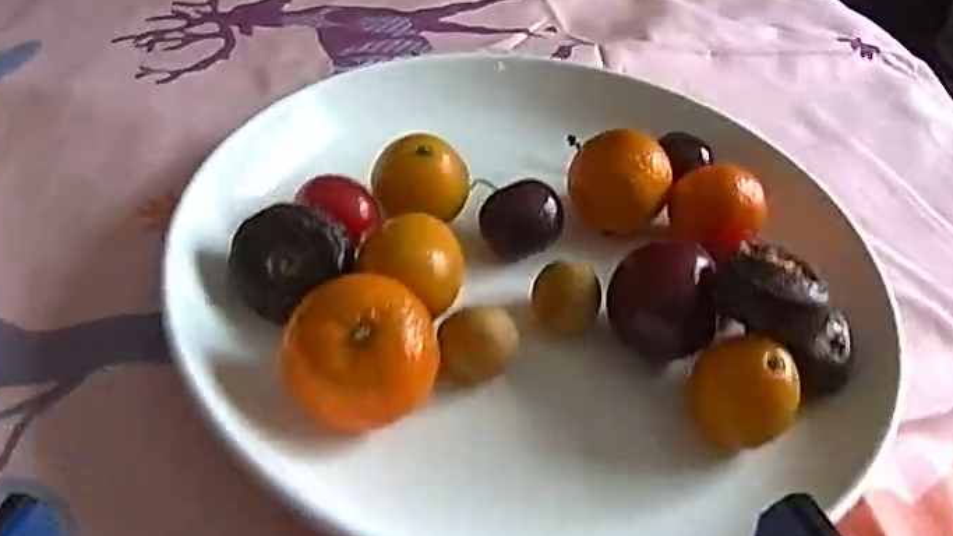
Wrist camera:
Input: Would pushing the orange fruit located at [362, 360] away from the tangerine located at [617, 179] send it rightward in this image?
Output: no
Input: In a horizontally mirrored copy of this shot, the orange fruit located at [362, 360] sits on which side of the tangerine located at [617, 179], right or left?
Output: right
